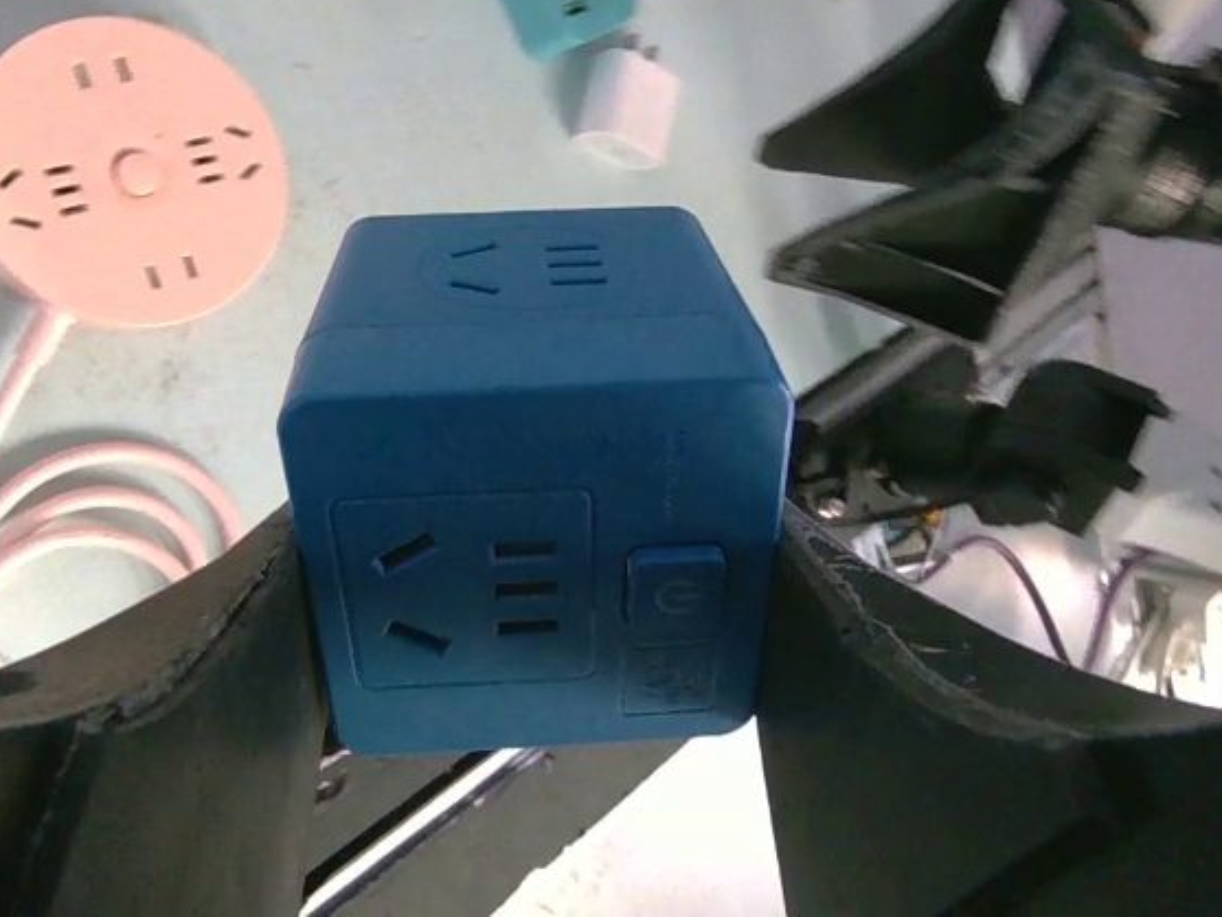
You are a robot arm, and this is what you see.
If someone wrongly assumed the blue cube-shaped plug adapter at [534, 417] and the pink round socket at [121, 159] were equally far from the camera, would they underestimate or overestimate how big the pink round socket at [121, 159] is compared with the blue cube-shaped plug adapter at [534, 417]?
Underestimate.

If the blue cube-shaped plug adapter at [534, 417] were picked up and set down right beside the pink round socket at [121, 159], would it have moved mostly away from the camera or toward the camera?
Away from the camera.

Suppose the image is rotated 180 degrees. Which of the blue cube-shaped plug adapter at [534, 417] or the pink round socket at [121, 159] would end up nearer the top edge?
The blue cube-shaped plug adapter.

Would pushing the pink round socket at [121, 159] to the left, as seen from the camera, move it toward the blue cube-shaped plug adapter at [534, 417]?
No.

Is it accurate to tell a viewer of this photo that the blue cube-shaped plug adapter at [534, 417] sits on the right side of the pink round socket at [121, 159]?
Yes.

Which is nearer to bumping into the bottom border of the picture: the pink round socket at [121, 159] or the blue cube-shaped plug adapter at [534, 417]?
The blue cube-shaped plug adapter.

